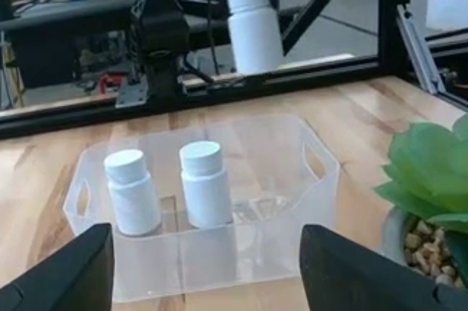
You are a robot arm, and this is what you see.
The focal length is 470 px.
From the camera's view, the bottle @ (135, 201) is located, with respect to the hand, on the left.
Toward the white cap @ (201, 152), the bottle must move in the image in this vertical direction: up.
